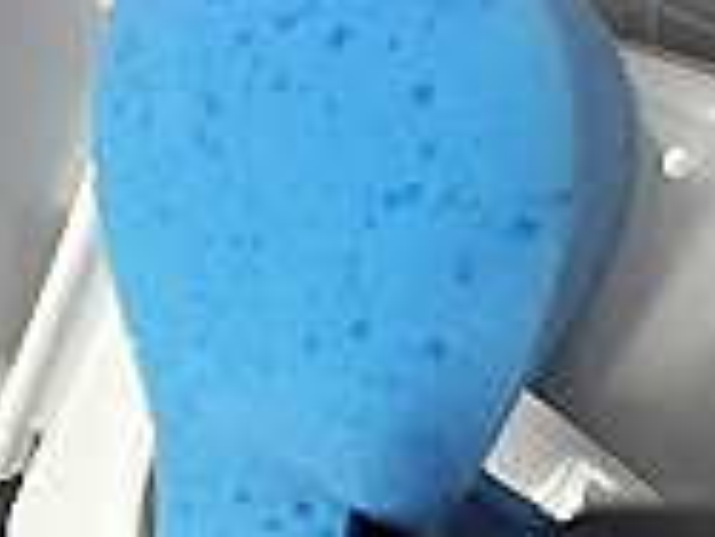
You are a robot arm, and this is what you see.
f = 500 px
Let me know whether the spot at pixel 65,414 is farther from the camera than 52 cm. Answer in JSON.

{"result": false}

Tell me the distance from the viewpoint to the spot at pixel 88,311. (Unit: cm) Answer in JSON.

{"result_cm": 21.3}

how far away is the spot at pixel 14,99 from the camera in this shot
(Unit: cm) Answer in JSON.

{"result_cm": 17.4}

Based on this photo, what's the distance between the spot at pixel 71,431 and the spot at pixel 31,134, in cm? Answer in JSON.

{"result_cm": 14.2}

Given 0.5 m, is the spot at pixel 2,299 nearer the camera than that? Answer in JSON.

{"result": true}

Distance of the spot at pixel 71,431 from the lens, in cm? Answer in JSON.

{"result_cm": 23.1}

